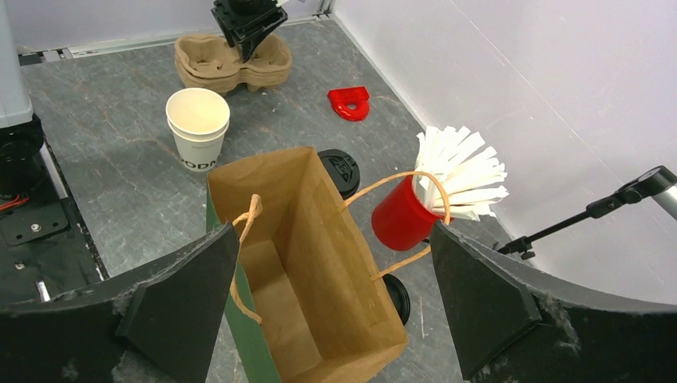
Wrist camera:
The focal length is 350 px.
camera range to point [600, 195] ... 625 millimeters
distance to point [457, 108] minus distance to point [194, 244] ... 667 millimeters
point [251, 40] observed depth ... 591 millimeters
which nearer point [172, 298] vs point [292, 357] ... point [172, 298]
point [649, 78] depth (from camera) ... 522 millimeters
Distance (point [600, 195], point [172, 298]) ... 750 millimeters
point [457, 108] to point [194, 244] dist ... 770 millimeters
